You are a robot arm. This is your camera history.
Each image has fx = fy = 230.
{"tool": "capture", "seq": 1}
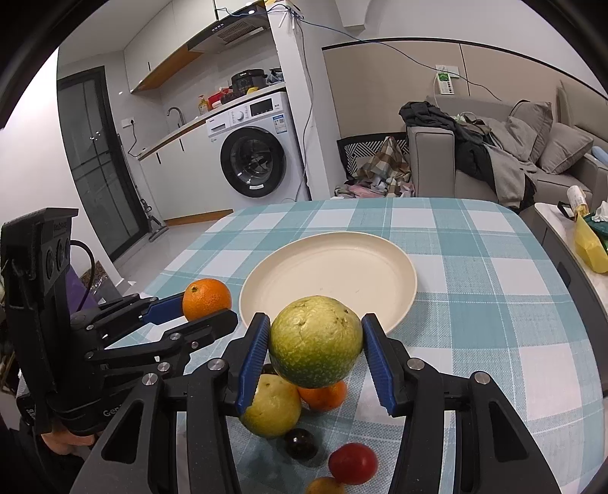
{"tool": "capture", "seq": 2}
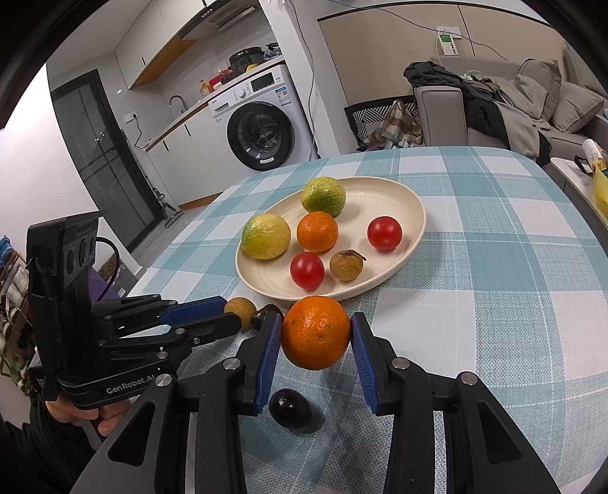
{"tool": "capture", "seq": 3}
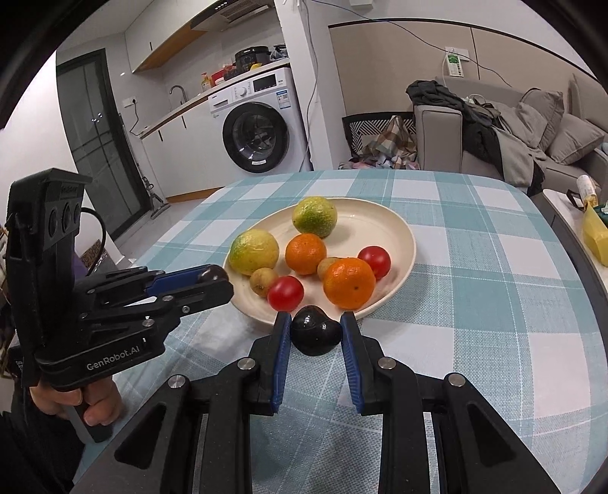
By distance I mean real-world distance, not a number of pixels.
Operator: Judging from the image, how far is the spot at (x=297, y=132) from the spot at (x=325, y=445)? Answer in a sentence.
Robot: The spot at (x=325, y=445) lies at a distance from the spot at (x=297, y=132) of about 1.357 metres.
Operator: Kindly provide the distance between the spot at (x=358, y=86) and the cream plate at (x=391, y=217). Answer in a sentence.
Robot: The Euclidean distance from the spot at (x=358, y=86) to the cream plate at (x=391, y=217) measures 1.602 metres.
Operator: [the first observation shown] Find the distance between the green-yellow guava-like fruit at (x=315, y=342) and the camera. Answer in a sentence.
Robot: The distance between the camera and the green-yellow guava-like fruit at (x=315, y=342) comes out to 0.095 metres.
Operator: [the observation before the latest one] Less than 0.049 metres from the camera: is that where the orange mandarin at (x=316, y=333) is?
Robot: Nope.
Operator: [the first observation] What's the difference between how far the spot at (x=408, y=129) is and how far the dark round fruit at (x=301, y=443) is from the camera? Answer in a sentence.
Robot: From the camera, the spot at (x=408, y=129) is more distant than the dark round fruit at (x=301, y=443) by 0.830 metres.
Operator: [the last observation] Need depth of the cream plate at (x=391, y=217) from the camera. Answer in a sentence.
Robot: Looking through the camera, the cream plate at (x=391, y=217) is about 0.246 metres away.
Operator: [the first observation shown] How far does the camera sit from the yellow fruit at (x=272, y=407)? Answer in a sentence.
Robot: The scene depth at the yellow fruit at (x=272, y=407) is 0.126 metres.
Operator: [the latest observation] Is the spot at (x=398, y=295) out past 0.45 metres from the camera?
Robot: Nope.
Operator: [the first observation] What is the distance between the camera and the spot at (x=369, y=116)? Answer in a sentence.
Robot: The spot at (x=369, y=116) sits 1.405 metres from the camera.
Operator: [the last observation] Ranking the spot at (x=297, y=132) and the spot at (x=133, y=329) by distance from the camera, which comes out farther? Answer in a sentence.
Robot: Comparing how far the spot at (x=297, y=132) and the spot at (x=133, y=329) are from the camera, the farther is the spot at (x=297, y=132).
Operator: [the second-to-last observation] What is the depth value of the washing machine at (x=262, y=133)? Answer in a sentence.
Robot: The washing machine at (x=262, y=133) lies at roughly 1.408 metres from the camera.
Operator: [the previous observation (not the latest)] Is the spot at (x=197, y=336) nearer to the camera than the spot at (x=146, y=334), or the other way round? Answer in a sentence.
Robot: Between the spot at (x=197, y=336) and the spot at (x=146, y=334), the nearer to the camera turns out to be the spot at (x=197, y=336).
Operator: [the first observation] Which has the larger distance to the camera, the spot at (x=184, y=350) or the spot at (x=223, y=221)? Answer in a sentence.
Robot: Looking at the spot at (x=184, y=350) and the spot at (x=223, y=221), the one further back is the spot at (x=223, y=221).
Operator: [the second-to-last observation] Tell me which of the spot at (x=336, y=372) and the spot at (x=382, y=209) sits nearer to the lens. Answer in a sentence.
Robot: Weighing the spot at (x=336, y=372) against the spot at (x=382, y=209) for camera distance, the nearer is the spot at (x=336, y=372).
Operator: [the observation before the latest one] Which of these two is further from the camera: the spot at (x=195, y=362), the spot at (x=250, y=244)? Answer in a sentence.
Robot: Of the two, the spot at (x=195, y=362) and the spot at (x=250, y=244), the farther is the spot at (x=250, y=244).
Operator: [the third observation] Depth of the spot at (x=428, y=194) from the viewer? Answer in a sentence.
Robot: The camera sees the spot at (x=428, y=194) at a depth of 0.323 metres.
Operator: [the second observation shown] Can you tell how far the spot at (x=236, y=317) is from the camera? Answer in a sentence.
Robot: The estimated depth of the spot at (x=236, y=317) from the camera is 0.167 metres.
